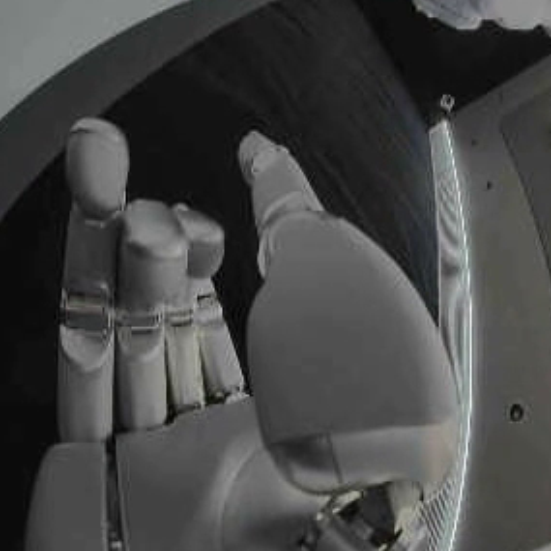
lens-to-spot at (289, 58) distance	1.038 m
measured depth of the spot at (161, 28)	0.232 m
depth at the spot at (441, 263)	1.782 m
distance camera to the spot at (43, 155)	0.186 m
Distance (the spot at (405, 35), the spot at (441, 263))	1.859 m
